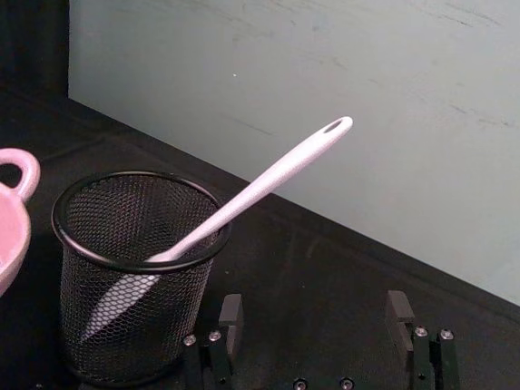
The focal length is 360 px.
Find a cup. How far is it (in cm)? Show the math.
Position in the image: (137, 318)
Edges: (60, 284), (209, 272)
Span in the image = √((209 - 60)² + (284 - 272)²) = 149 px
Actual span ≈ 7.7 cm
Distance from the camera = focal length · actual span / span in the image = 360 · 7.7 / 149 = 18.6 cm
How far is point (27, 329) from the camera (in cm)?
22.5
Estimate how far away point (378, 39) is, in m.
0.619
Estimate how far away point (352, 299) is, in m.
0.330
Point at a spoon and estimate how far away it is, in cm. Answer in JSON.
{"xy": [273, 179], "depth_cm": 19.0}
